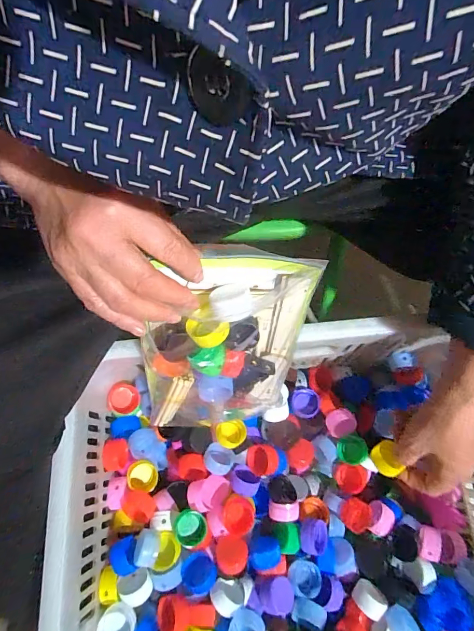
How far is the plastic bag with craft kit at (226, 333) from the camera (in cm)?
35.1
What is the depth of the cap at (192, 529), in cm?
39.5
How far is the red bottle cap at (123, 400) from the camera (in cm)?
44.2
